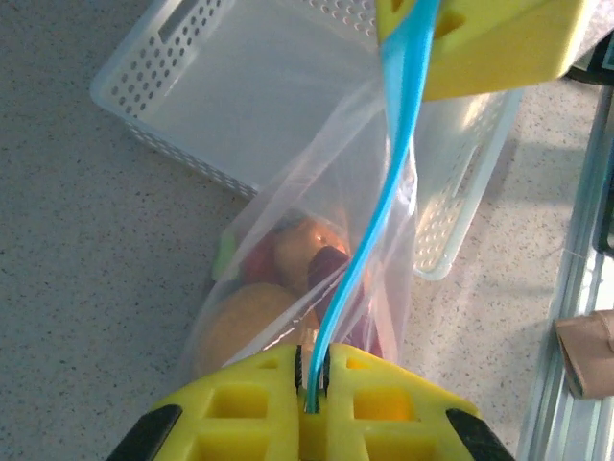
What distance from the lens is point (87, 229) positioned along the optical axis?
0.36m

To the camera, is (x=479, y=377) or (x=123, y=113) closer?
(x=123, y=113)

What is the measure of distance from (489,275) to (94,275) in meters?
0.40

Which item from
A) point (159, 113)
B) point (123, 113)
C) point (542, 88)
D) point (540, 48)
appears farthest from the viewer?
point (542, 88)

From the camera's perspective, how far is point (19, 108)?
1.256 ft

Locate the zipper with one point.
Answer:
[376, 224]

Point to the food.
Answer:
(259, 317)

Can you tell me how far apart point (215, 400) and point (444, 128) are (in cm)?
42.4

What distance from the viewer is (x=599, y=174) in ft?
1.46

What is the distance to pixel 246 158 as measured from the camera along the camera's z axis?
39.7cm

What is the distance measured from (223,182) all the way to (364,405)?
12.68 inches

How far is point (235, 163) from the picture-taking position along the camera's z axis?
1.293 feet

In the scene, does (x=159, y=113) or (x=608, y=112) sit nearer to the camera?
(x=159, y=113)

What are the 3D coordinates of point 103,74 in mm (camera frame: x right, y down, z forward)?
(-172, -131, 312)

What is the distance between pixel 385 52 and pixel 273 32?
40.6 cm

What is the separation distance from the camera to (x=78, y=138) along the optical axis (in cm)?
38.3

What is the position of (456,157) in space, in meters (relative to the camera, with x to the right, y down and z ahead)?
(0.163, -0.078, 0.406)

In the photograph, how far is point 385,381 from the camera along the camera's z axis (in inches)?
2.83

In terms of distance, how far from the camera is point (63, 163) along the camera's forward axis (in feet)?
1.23
